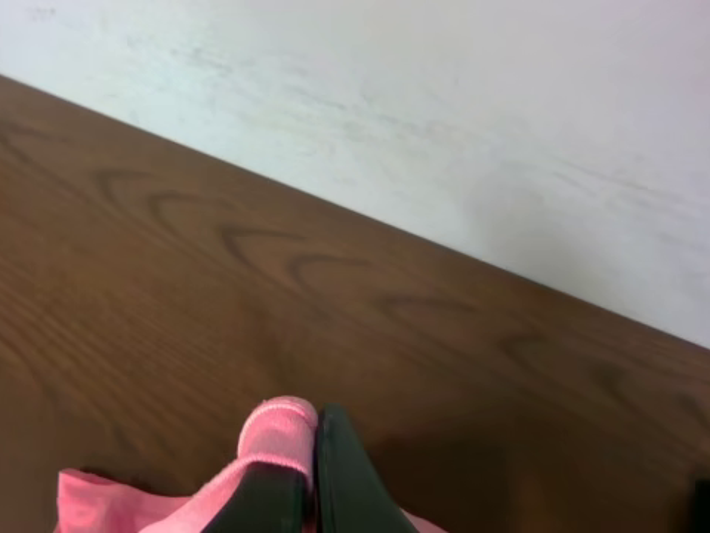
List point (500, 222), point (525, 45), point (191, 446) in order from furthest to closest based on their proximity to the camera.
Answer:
point (500, 222)
point (191, 446)
point (525, 45)

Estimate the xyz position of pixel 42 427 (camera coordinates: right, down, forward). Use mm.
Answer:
(-283, 145, 408)

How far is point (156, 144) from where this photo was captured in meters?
0.644

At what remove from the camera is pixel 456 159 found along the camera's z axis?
1.566 feet

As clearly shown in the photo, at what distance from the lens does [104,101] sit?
650 millimetres

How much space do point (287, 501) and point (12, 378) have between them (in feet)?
1.633

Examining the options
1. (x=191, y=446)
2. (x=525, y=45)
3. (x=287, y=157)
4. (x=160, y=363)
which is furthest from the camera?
(x=287, y=157)

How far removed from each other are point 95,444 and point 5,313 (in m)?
0.188

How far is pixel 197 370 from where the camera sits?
0.455 metres

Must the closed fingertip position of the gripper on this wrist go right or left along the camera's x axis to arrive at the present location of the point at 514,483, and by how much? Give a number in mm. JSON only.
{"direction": "right", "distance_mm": 143}

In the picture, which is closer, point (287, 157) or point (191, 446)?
point (191, 446)

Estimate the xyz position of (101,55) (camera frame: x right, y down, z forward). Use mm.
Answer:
(-325, -271, 584)

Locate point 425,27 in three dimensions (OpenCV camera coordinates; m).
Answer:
(0.057, -0.196, 0.397)

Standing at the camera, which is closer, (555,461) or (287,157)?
(555,461)

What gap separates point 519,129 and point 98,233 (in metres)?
0.469

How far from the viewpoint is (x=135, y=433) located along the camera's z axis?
0.414m

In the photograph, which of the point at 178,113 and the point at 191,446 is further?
the point at 178,113

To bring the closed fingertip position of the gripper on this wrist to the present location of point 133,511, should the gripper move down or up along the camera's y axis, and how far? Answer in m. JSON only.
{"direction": "down", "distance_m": 0.161}

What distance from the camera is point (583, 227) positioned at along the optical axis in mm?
475

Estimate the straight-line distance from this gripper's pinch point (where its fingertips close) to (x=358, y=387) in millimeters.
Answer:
374

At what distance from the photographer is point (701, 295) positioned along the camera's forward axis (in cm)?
47.5

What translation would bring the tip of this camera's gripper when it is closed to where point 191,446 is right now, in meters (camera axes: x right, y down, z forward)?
(-0.136, 0.124, 0.317)

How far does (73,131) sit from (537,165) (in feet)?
2.003

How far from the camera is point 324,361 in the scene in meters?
0.472

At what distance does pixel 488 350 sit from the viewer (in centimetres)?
49.5

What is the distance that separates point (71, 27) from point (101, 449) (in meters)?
0.510

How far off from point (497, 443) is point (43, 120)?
723 millimetres
